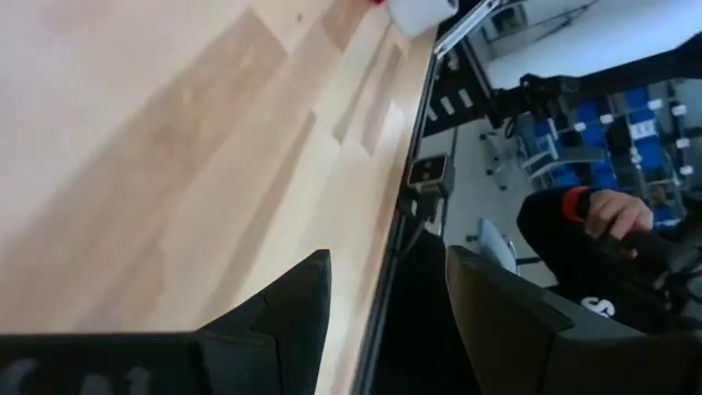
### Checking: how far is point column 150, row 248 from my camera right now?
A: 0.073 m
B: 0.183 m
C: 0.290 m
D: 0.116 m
B

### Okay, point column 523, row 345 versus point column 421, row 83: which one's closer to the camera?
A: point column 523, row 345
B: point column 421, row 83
A

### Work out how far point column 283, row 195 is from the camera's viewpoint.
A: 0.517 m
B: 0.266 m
B

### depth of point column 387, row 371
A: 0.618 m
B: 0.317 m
B

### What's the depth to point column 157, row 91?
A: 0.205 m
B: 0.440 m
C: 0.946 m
A

